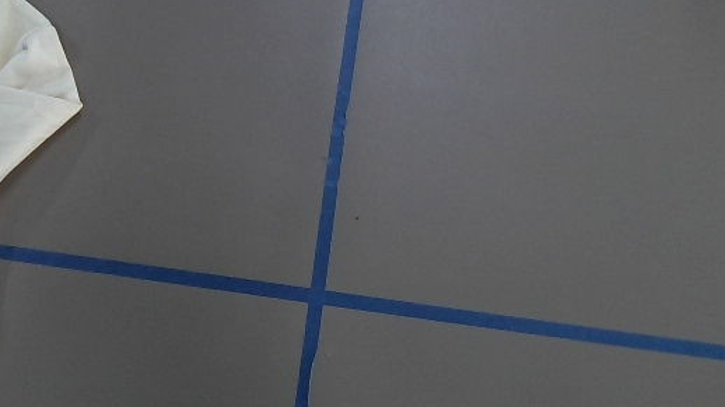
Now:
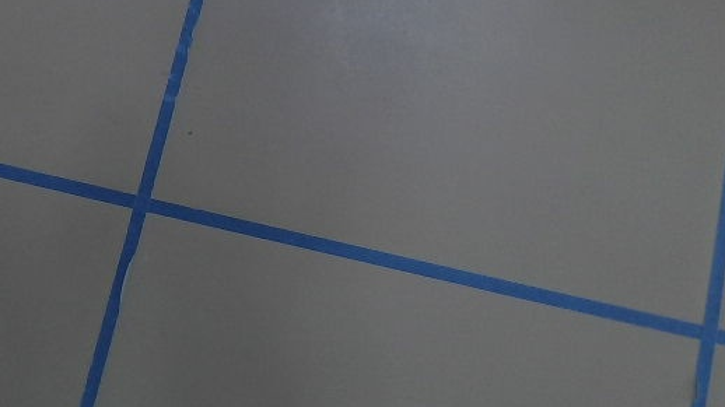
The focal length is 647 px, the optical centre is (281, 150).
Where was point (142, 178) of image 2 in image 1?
[313, 269]
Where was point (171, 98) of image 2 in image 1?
[332, 184]
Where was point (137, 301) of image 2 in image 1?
[326, 401]
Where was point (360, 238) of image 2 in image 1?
[547, 313]
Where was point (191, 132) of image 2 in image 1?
[358, 217]
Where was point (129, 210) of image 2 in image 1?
[305, 305]
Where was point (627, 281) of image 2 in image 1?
out of view
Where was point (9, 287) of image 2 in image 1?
[188, 399]
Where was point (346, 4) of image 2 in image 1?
[497, 74]
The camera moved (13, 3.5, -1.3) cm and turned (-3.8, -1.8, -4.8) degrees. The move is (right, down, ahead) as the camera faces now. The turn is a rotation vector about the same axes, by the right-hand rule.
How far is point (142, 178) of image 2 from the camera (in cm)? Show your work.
Same point in image 1: (313, 269)
Lens distortion: small
Without the rotation = (313, 269) rotated by (3.8, 1.8, 4.8) degrees = (325, 228)
Shift in x = 325 − 142 = 183 px
Pixels from centre = 325 − 281 = 44 px
Depth = (focal length × move right − pixels from centre × move ahead) / shift = (647 × 13 − 44 × (-1.3)) / 183 = (8411 − (-57.2)) / 183 = 8468.2 / 183 = 46.3 cm
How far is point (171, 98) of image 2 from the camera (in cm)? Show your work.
Same point in image 1: (332, 184)
Lens distortion: small
Without the rotation = (332, 184) rotated by (3.8, 1.8, 4.8) degrees = (351, 146)
Shift in x = 351 − 171 = 180 px
Pixels from centre = 351 − 281 = 70 px
Depth = (focal length × move right − pixels from centre × move ahead) / shift = (647 × 13 − 70 × (-1.3)) / 180 = (8411 − (-91)) / 180 = 8502 / 180 = 47.2 cm
